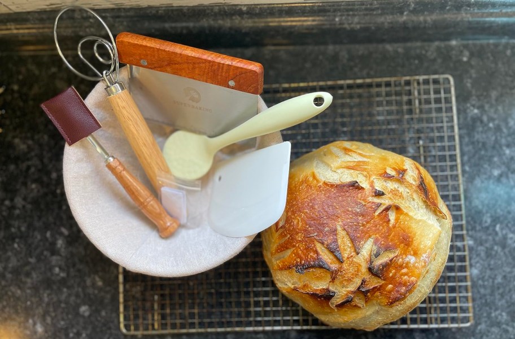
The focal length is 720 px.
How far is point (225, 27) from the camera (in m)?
0.816
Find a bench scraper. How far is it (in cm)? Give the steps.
Location: (190, 84)
Endpoints: (119, 60), (256, 107)
Size in pixels = sqrt((256 - 119)^2 + (107 - 60)^2) = 145 px
Real size: about 14.4 cm
Depth = focal length * real size / size in pixels = 720 * 14.4 / 145 = 71.5 cm
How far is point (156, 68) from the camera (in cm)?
71.0
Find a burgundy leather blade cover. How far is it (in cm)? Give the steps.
Location: (70, 116)
Endpoints: (53, 96), (88, 135)
Size in pixels = sqrt((88 - 53)^2 + (135 - 96)^2) = 52 px
Real size: about 5.1 cm
Depth = focal length * real size / size in pixels = 720 * 5.1 / 52 = 70.6 cm
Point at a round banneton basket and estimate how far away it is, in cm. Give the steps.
Location: (125, 216)
Endpoints: (66, 144), (210, 268)
Size in pixels = sqrt((210 - 66)^2 + (268 - 144)^2) = 190 px
Real size: about 19.6 cm
Depth = focal length * real size / size in pixels = 720 * 19.6 / 190 = 74.3 cm
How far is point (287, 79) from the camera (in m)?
0.866
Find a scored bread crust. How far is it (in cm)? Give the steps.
Location: (358, 236)
Endpoints: (329, 324), (387, 151)
Size in pixels = sqrt((387 - 329)^2 + (324 - 151)^2) = 182 px
Real size: about 18.0 cm
Depth = focal length * real size / size in pixels = 720 * 18.0 / 182 = 71.2 cm
